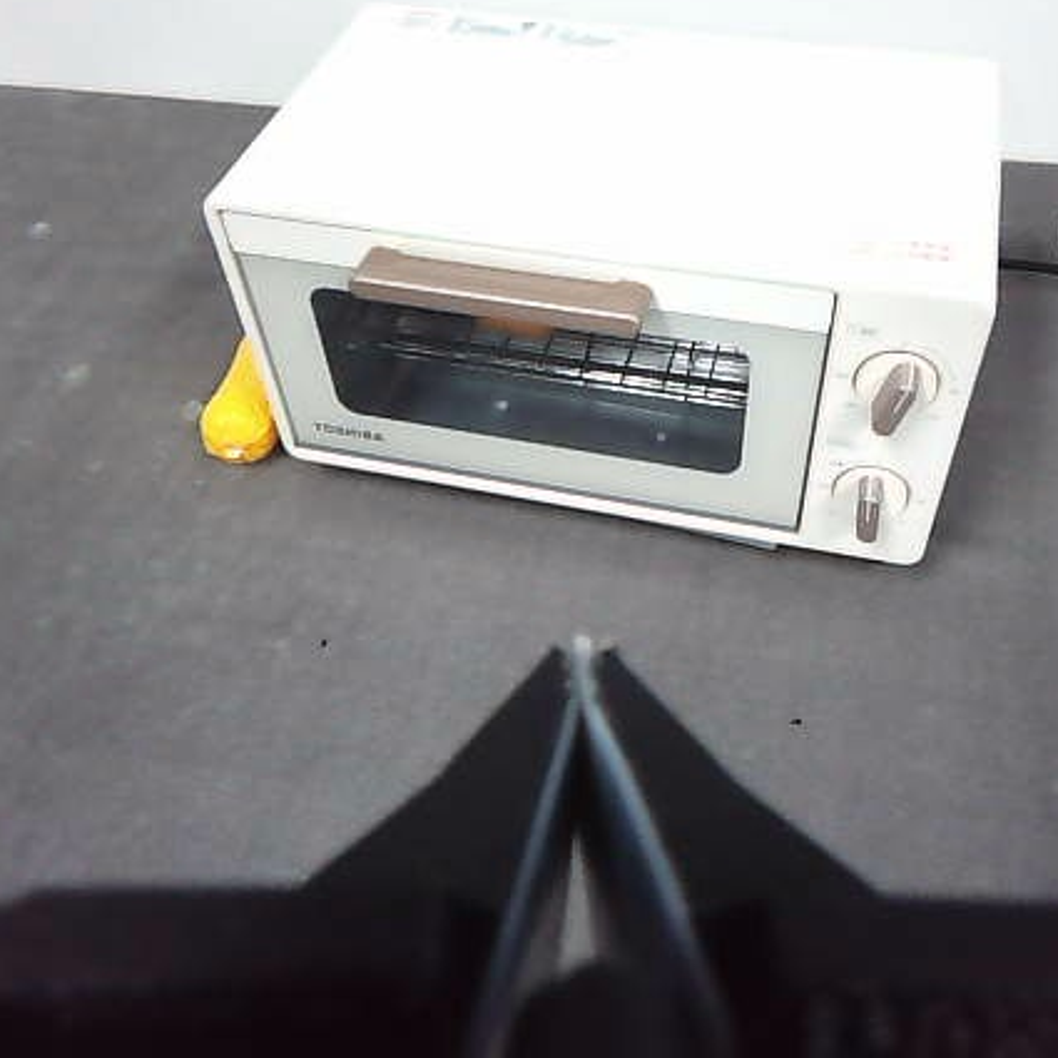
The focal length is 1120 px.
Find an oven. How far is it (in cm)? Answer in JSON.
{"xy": [646, 138], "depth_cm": 54.6}
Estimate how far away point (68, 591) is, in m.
0.615
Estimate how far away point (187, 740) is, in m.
0.552
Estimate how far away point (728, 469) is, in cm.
57.2
